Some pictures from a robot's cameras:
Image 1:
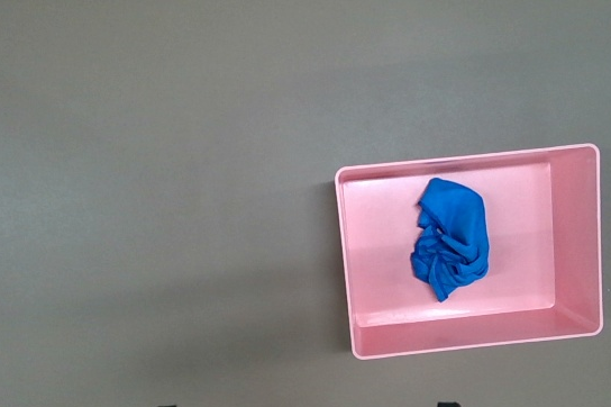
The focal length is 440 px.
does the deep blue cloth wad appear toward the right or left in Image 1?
Right.
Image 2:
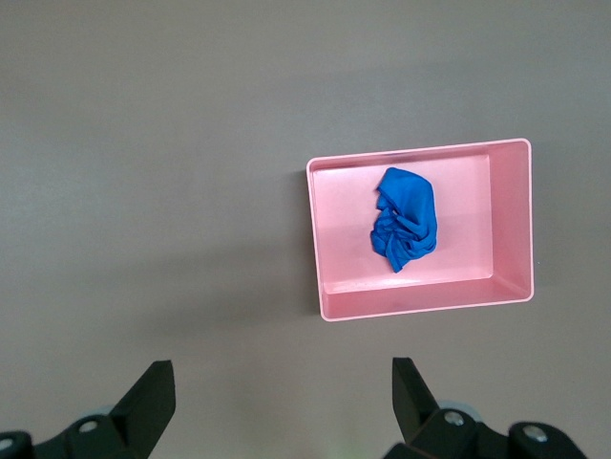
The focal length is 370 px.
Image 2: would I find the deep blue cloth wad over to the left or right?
Right.
